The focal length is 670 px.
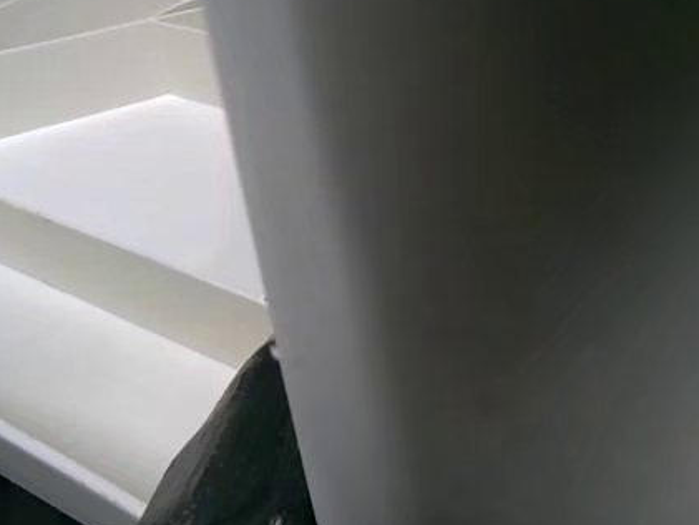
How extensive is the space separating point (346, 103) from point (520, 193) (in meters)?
0.014

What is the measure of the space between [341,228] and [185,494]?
0.029 m

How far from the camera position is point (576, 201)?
0.157 ft

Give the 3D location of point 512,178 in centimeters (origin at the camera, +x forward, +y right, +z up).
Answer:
(4.8, 1.2, 0.6)

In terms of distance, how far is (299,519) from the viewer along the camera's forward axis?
6.1 cm

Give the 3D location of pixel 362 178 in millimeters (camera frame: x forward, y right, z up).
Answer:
(51, 1, 6)

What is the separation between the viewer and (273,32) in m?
0.051

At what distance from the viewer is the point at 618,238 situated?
0.049 m

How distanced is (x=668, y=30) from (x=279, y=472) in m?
0.048

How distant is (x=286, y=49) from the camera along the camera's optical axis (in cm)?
5.1

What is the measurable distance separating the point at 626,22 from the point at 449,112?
13 millimetres

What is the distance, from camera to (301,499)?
0.062 m

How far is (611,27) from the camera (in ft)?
0.137

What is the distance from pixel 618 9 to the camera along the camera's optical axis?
0.135ft

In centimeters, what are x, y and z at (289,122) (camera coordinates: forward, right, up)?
(5.4, -0.5, 1.1)

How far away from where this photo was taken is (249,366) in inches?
2.89

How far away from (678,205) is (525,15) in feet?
0.060
